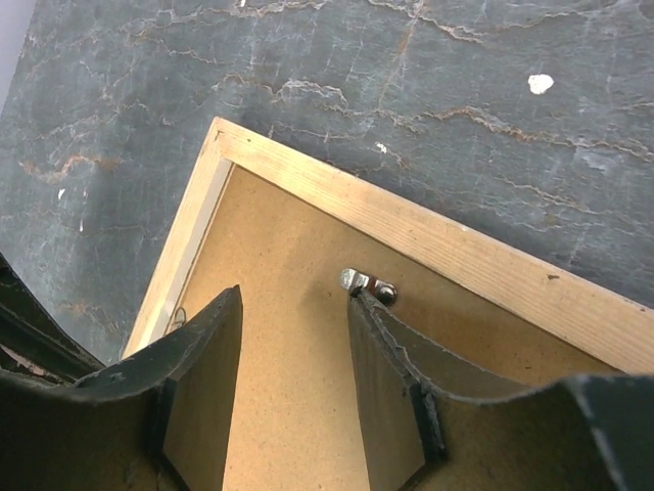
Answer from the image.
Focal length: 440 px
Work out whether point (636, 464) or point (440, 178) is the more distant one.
point (440, 178)
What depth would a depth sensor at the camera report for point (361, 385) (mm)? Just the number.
111
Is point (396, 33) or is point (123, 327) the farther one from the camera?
point (123, 327)
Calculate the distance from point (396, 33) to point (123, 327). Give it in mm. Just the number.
213
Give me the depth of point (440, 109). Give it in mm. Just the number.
157
